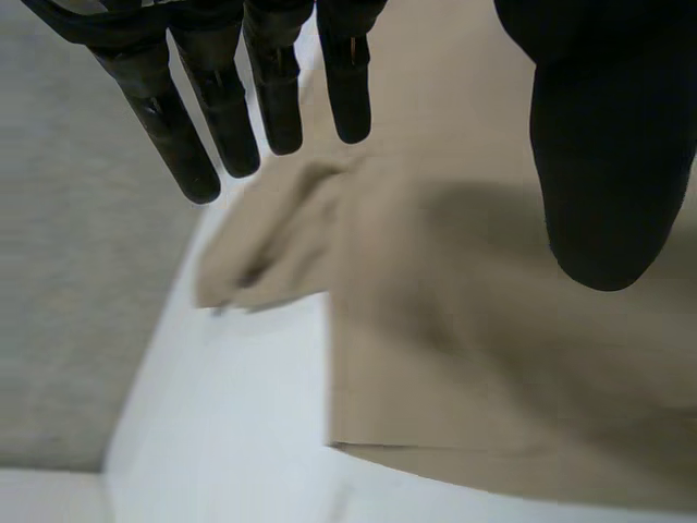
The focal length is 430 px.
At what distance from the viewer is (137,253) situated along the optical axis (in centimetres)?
70.9

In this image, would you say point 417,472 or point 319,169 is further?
point 319,169

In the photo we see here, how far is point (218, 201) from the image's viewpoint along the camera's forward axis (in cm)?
72.5

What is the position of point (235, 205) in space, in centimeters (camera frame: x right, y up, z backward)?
(-16.8, 8.8, -63.0)

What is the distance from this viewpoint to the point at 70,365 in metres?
0.672

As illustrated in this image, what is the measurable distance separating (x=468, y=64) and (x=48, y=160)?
0.618 meters

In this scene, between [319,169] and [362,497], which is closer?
[362,497]

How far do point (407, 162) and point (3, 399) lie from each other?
2.266 feet

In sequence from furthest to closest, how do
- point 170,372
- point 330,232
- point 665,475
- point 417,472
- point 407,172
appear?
1. point 170,372
2. point 330,232
3. point 407,172
4. point 417,472
5. point 665,475

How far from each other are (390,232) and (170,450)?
388mm

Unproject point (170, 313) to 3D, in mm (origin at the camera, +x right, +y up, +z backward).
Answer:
(-294, -79, -699)

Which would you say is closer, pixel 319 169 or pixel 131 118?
pixel 319 169

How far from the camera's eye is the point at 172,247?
2.432 ft

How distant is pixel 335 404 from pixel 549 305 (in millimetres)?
159

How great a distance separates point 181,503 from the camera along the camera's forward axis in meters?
0.430

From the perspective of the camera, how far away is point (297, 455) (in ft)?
1.039

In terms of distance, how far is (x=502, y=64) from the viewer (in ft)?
0.950

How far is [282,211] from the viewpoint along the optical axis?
0.475 meters

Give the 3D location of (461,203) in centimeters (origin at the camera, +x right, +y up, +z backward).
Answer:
(7.2, 4.0, -27.4)

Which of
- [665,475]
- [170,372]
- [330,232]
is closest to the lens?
[665,475]

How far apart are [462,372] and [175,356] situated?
1.579 ft

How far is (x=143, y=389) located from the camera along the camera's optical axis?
2.219ft

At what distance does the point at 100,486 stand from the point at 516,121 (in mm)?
765
